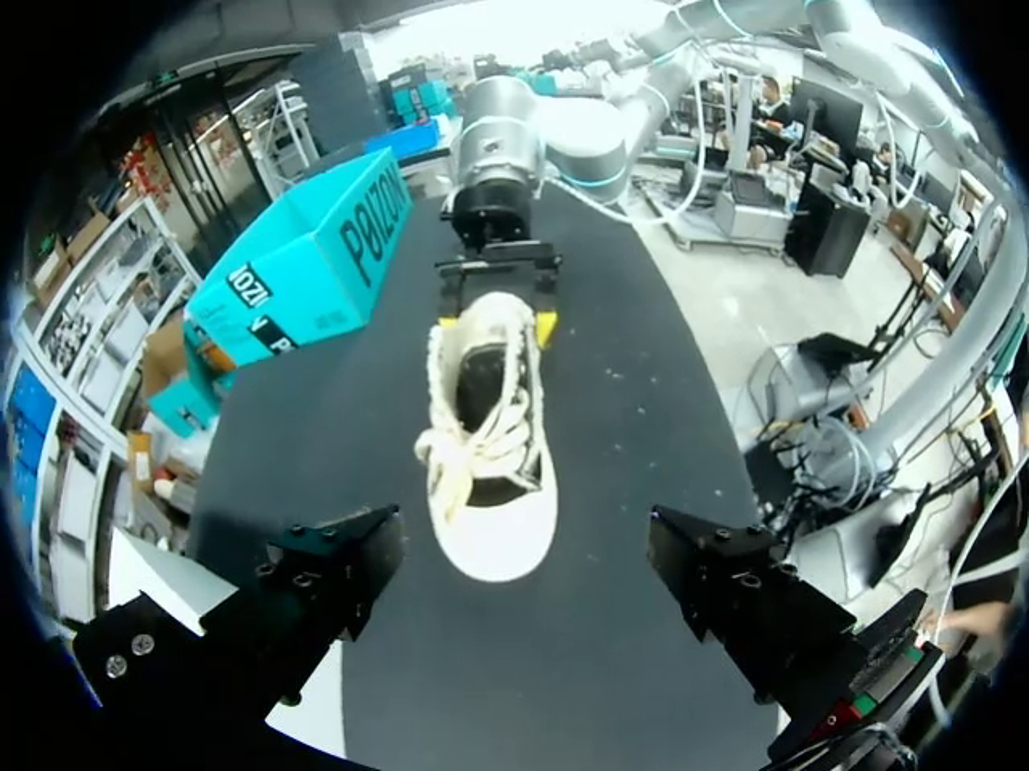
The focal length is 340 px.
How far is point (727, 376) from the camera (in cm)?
114.9
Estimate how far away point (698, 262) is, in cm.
155.1
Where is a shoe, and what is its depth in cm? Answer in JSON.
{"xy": [484, 450], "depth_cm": 21.2}
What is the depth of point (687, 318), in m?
1.333
